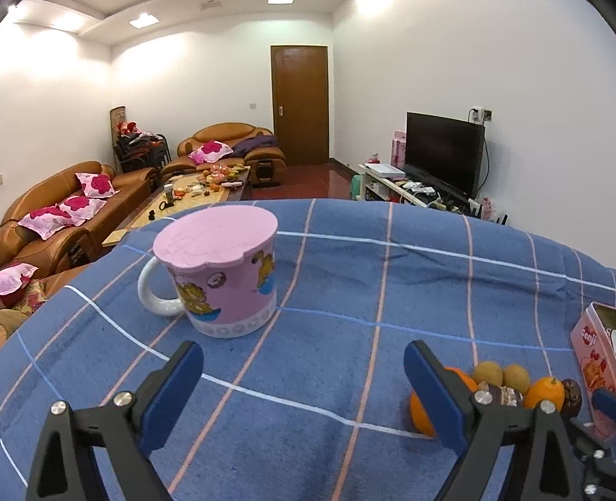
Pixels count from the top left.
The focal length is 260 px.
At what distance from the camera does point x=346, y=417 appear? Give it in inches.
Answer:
5.5
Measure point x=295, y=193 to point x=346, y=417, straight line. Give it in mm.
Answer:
2970
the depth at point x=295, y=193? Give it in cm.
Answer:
300.5
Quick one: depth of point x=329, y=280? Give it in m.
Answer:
0.259
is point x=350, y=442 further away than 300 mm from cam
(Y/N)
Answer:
N
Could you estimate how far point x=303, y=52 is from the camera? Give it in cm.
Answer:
327.9
